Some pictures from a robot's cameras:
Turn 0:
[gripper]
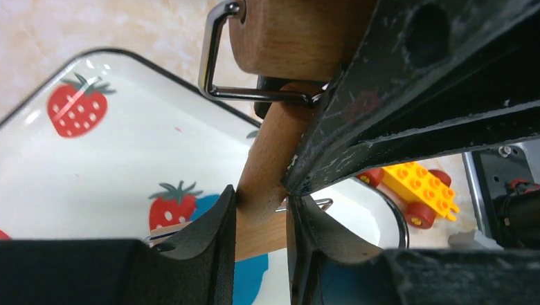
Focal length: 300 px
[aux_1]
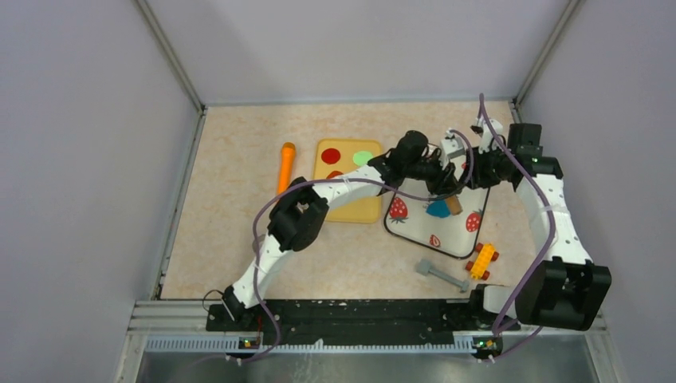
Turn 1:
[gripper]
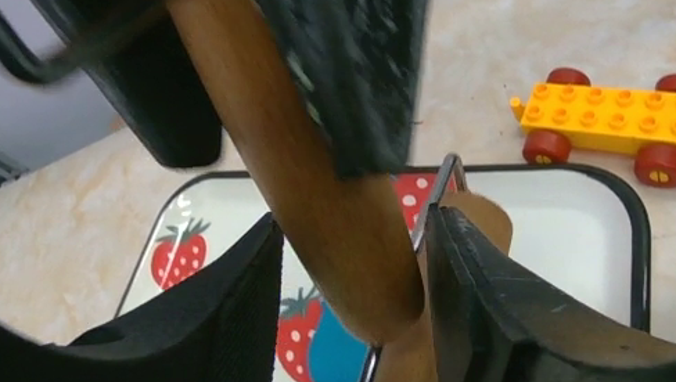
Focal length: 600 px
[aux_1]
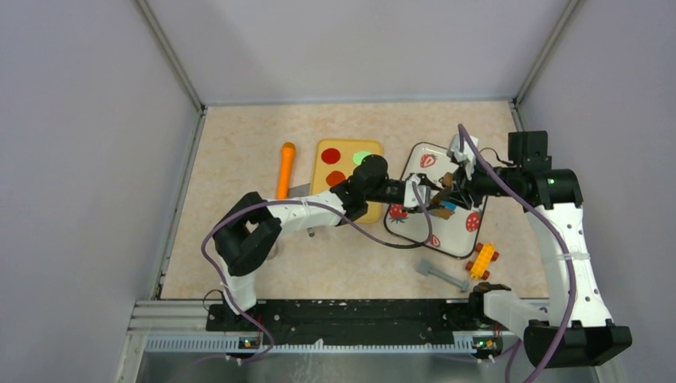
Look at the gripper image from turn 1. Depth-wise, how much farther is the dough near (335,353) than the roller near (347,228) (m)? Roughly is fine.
0.26

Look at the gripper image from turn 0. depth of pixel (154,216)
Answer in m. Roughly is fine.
0.25

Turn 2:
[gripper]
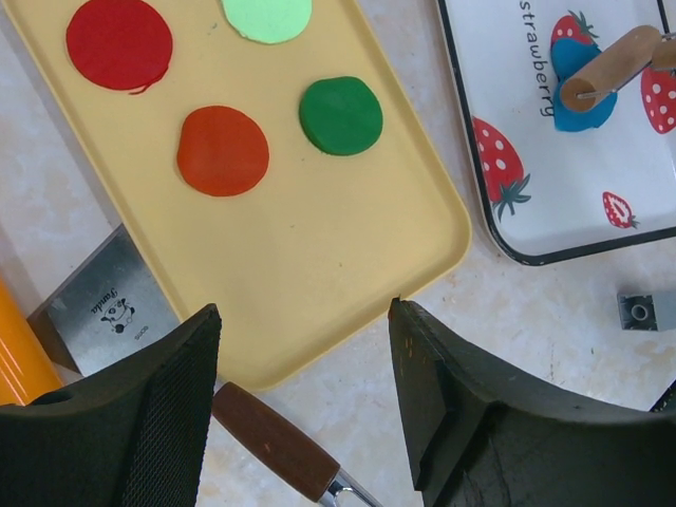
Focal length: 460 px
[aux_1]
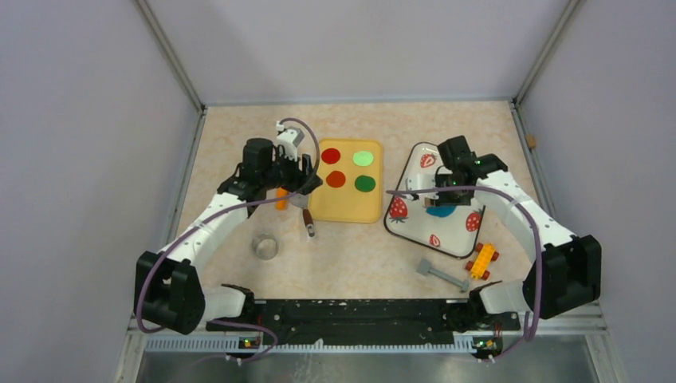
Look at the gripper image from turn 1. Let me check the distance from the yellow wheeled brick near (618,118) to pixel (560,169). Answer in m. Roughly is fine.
0.04

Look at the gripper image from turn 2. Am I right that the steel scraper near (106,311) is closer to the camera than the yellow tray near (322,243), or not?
yes

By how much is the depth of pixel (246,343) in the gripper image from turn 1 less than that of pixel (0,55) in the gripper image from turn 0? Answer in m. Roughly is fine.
0.19

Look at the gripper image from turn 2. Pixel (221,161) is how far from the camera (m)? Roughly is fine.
0.29

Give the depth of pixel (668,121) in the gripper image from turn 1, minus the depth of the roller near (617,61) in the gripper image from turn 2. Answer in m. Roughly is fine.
-0.05

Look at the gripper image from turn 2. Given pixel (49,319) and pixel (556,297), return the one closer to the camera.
pixel (49,319)

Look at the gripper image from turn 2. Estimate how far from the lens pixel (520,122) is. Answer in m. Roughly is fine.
0.40

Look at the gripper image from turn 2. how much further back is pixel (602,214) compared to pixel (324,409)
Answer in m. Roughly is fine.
0.11

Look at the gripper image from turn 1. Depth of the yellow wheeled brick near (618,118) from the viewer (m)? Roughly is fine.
0.33

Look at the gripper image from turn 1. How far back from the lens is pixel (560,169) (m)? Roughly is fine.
0.34

